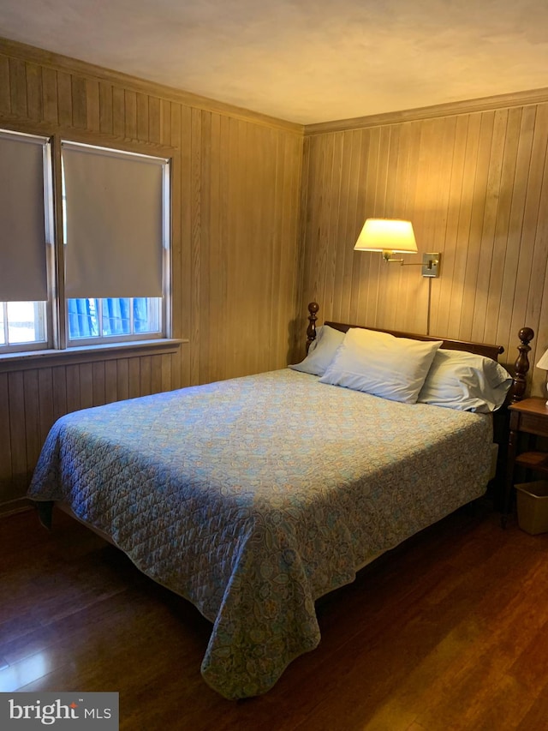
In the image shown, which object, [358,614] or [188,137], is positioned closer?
[358,614]

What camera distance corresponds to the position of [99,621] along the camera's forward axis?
2.20 meters

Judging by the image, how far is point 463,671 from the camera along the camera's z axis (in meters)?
2.01

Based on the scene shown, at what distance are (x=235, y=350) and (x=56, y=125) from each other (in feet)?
6.16

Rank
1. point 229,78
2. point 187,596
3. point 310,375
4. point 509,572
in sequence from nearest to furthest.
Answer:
point 187,596
point 509,572
point 229,78
point 310,375

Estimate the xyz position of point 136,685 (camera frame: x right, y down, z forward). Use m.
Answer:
(-0.47, 1.08, 1.87)

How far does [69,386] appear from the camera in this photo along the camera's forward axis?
10.6ft

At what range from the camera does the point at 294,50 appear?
2656 millimetres

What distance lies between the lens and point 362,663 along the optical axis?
6.66ft

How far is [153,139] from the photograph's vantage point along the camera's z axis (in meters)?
3.36

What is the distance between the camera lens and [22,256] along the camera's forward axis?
9.63 feet

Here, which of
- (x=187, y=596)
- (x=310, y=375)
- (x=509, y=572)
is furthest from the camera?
(x=310, y=375)

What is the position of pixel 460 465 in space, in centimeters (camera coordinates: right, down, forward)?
(96, 52, 286)

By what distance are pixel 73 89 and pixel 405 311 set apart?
2435mm

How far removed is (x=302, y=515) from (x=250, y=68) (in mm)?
2347

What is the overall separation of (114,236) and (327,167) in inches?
69.1

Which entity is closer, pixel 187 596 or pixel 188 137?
pixel 187 596

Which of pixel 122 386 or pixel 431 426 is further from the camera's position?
pixel 122 386

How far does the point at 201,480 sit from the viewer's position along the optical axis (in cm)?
205

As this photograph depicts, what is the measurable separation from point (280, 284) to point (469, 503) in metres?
2.12

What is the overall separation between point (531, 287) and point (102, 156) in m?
2.61

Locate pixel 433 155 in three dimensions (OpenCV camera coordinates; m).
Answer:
(1.04, -1.37, 3.60)

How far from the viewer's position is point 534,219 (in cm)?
321
